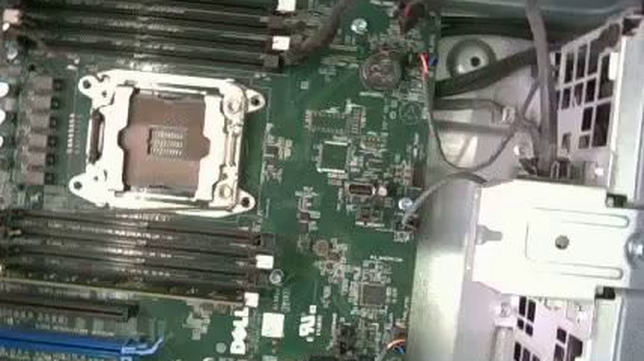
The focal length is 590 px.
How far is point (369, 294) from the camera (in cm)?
33.3
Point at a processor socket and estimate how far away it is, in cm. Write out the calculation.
Position in the image: (166, 133)
Edges: (89, 136), (240, 149)
Size in the image = √((240 − 89)² + (149 − 136)²) = 152 px
True size ≈ 8.5 cm
Distance = focal length × true size / size in the image = 590 × 8.5 / 152 = 33.0 cm
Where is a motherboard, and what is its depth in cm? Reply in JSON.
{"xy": [149, 215], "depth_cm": 33.1}
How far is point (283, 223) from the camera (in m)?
0.33
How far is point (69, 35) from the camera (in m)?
0.33
